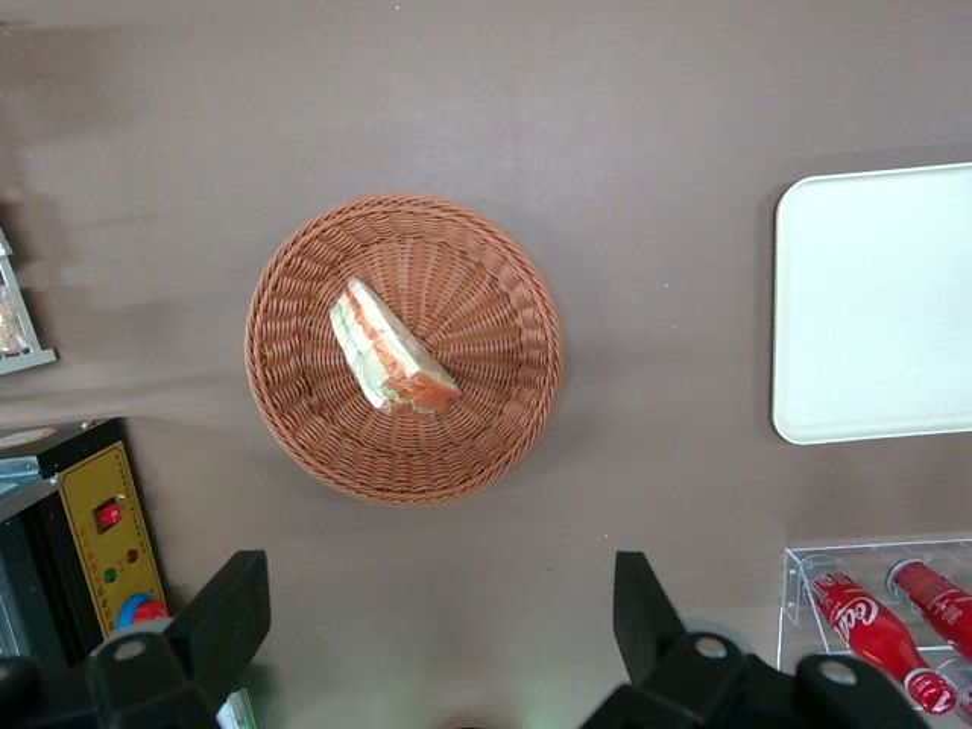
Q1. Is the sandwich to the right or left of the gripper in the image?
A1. left

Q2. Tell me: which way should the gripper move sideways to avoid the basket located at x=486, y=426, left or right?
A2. left

